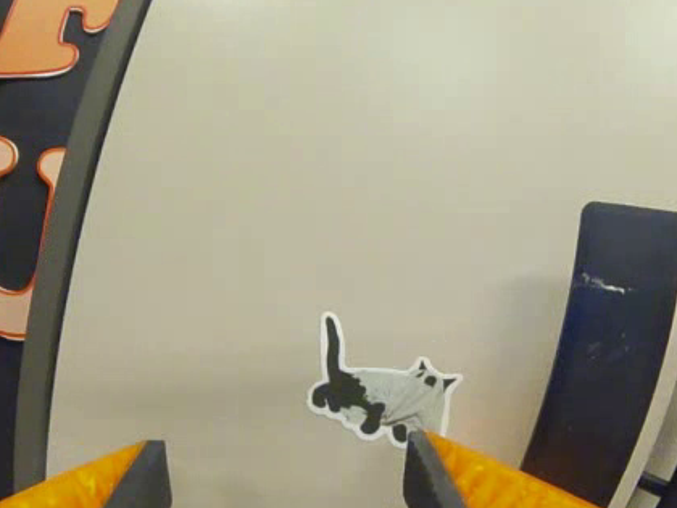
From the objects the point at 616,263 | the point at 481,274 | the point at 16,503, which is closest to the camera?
the point at 16,503

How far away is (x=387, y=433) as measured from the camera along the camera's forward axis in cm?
17.2

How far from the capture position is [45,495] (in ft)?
0.323

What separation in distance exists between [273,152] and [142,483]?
142mm

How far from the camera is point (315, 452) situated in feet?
0.590

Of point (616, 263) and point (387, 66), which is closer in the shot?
point (616, 263)

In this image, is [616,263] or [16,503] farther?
[616,263]

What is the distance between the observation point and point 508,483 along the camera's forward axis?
11.3cm

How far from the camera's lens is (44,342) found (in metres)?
0.223

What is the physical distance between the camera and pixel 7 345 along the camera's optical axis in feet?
2.135

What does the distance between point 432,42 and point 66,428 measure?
10.21 inches

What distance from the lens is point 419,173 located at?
0.179 metres

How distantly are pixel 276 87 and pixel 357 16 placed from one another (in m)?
0.048

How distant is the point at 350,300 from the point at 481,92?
0.320ft

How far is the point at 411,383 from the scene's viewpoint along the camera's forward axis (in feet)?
0.564

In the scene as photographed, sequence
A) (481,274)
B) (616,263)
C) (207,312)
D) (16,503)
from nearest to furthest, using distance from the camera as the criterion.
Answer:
1. (16,503)
2. (616,263)
3. (481,274)
4. (207,312)

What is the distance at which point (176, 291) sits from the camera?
204mm

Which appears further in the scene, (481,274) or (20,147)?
(20,147)

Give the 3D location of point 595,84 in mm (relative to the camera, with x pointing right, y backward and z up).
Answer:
(96, -162, 67)

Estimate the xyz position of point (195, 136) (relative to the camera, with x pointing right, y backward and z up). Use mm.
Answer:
(-61, -208, 57)

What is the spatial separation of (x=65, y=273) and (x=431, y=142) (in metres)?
0.179

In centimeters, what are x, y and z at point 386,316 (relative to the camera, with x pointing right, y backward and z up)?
(1.7, -17.7, -2.5)

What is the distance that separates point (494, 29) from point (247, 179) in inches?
4.67
